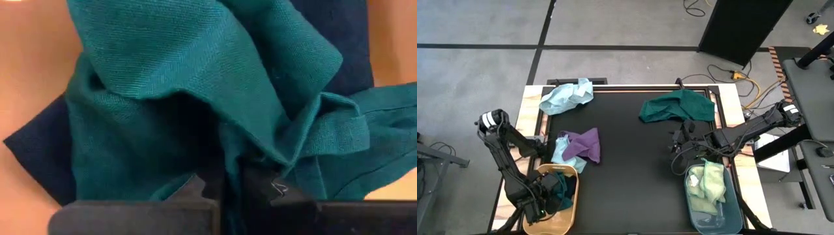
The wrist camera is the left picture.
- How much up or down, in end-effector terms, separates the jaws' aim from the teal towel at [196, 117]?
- up 2.3 centimeters
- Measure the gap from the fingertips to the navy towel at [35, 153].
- approx. 9.2 centimeters
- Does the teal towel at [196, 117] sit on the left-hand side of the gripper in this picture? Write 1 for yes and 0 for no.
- 1
